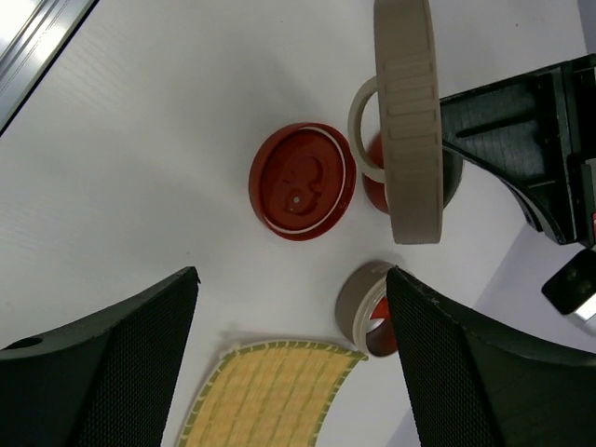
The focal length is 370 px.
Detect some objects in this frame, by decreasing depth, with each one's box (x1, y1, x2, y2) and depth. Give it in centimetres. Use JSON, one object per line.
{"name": "yellow cloth", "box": [178, 341, 366, 447], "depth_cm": 44.2}
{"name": "red plastic lid", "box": [249, 123, 357, 241], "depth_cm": 36.4}

